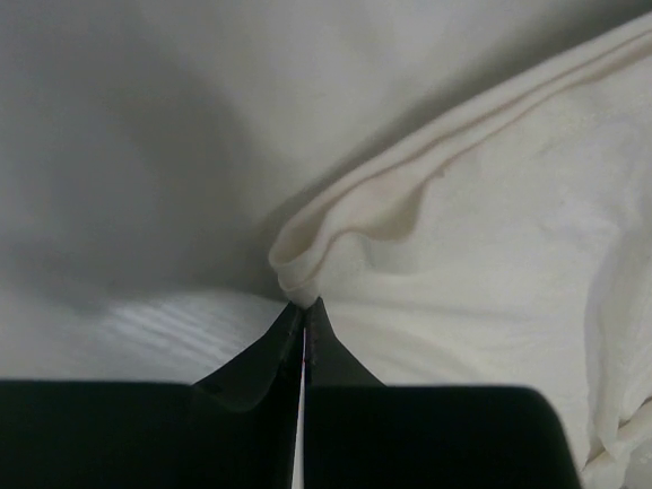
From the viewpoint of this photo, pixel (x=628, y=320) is 30.6 centimetres away.
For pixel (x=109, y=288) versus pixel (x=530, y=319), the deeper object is pixel (x=530, y=319).
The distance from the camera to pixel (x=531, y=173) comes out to 17.7 centimetres.
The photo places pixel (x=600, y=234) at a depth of 22.8 centimetres.
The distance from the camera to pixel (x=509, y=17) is 13.6 centimetres.
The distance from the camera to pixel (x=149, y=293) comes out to 12.3 centimetres.
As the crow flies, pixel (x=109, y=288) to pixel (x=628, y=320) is 33.1 centimetres.
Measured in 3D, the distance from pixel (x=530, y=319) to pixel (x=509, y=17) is 15.9 centimetres.
